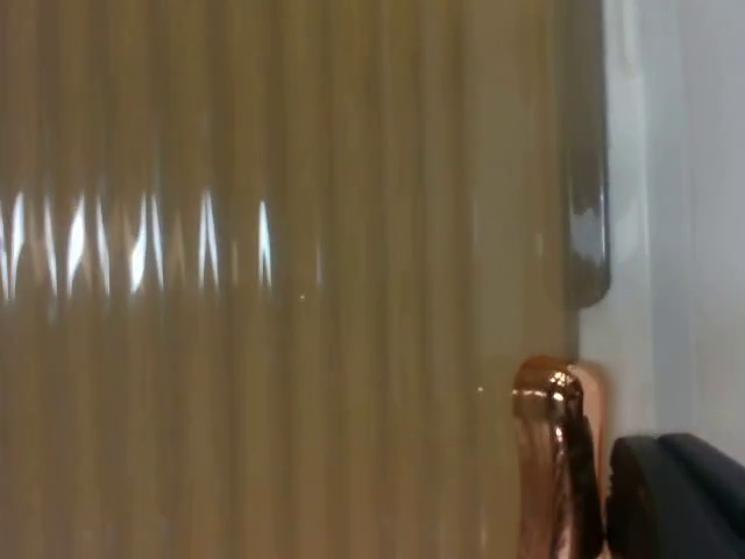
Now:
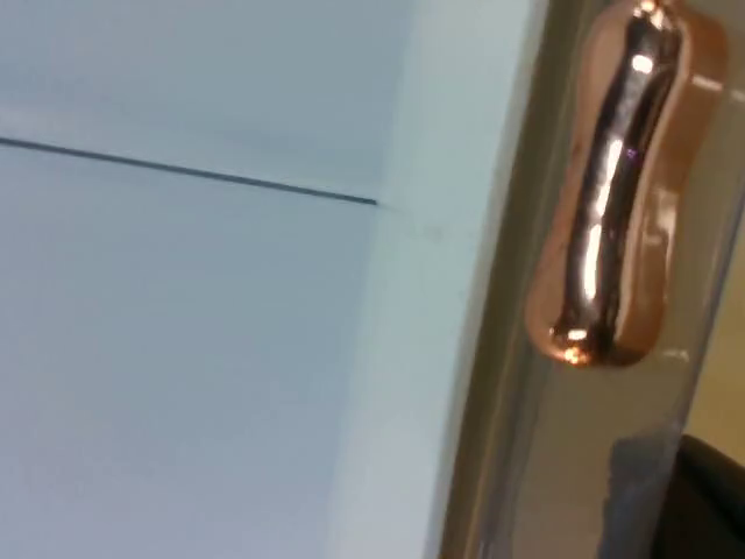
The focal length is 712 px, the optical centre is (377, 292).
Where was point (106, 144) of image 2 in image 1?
out of view
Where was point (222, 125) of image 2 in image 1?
out of view
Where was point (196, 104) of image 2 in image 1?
out of view
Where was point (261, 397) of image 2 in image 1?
out of view
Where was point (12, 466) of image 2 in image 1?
out of view
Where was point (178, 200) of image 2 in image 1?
out of view
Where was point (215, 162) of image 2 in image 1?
out of view
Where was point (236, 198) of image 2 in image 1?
out of view
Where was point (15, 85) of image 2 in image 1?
out of view
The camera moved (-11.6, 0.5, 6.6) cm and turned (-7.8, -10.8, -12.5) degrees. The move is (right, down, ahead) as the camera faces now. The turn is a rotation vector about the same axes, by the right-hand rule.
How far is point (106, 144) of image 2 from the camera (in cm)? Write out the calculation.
In image 1: out of view, so can't triangulate
Estimated depth ≈ 35.4 cm
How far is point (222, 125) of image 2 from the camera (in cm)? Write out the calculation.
In image 1: out of view, so can't triangulate
Estimated depth ≈ 37.3 cm
